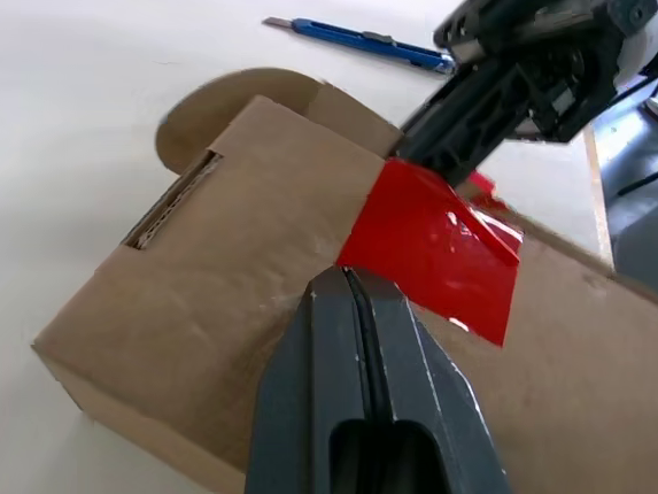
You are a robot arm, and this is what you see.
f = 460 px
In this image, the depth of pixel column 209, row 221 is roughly 10.6 cm.
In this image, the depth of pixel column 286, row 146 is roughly 12.6 cm.
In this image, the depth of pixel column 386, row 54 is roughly 29.3 cm.
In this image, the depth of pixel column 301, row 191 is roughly 11.8 cm.
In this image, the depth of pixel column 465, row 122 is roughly 14.8 cm.
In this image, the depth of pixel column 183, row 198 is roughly 10.8 cm.
